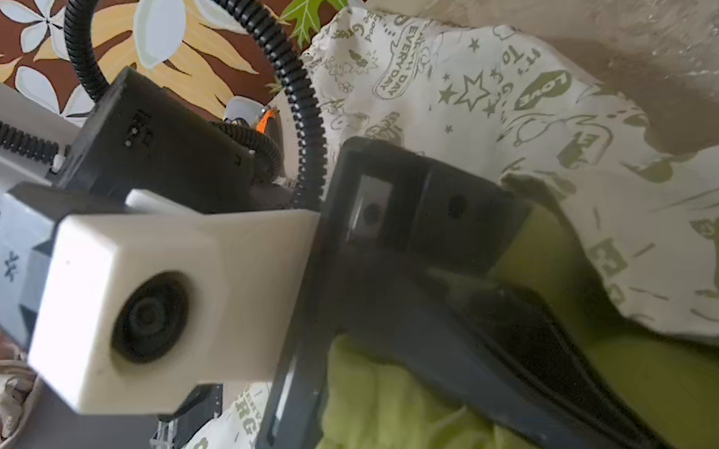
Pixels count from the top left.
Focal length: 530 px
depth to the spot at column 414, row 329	13 centimetres.
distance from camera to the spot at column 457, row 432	12 centimetres.
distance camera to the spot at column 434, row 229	17 centimetres.
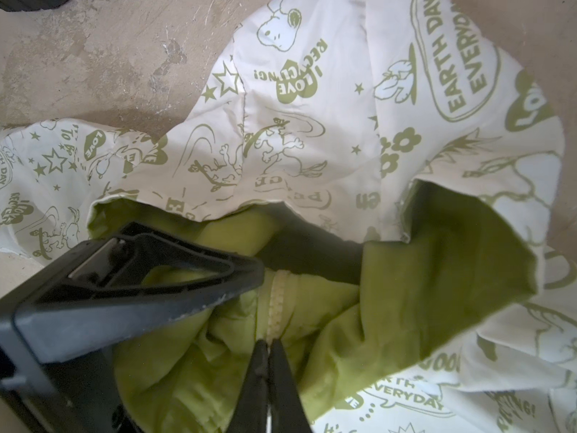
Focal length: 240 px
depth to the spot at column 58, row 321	7 centimetres.
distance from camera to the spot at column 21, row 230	24 centimetres.
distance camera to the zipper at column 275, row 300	11 centimetres.
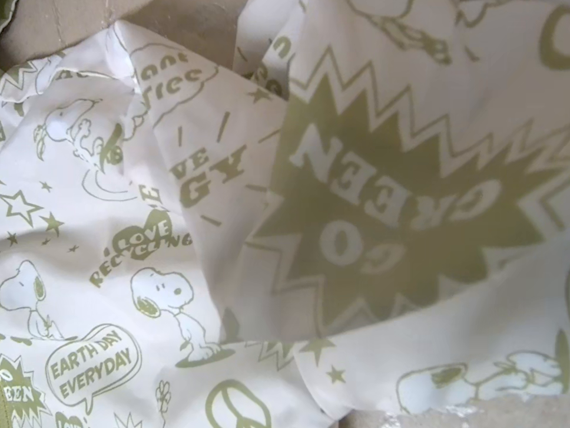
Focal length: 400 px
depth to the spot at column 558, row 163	7 centimetres.
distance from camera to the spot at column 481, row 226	8 centimetres.
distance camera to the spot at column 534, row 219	7 centimetres.
